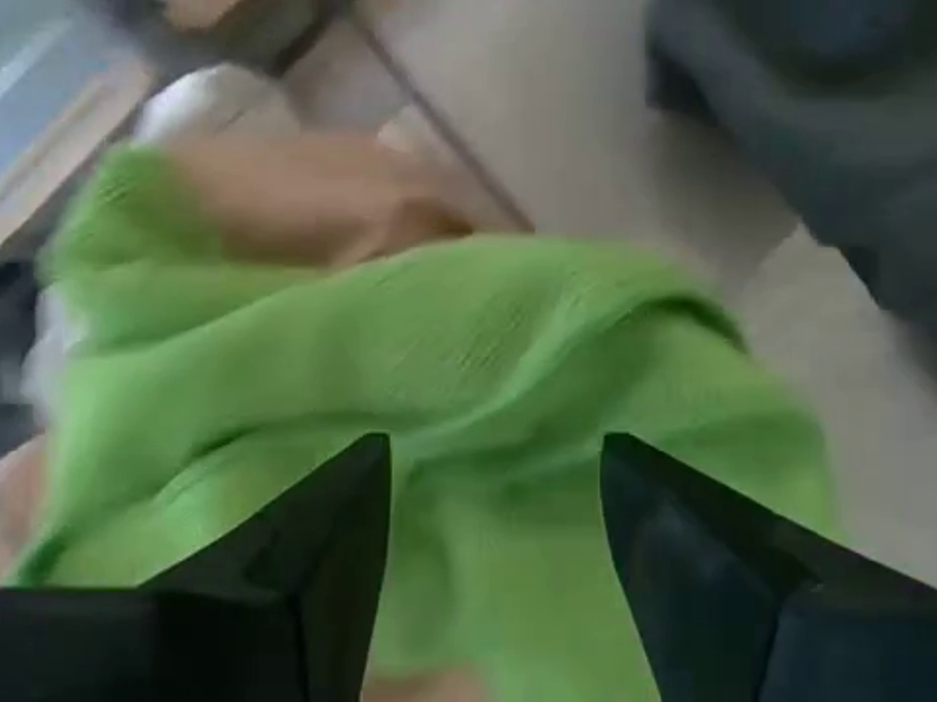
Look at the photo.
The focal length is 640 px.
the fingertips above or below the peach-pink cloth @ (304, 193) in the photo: below
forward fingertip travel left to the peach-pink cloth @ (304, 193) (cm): 7.3
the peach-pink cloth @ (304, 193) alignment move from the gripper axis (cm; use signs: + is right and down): -4.7, -3.9
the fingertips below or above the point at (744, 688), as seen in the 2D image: above
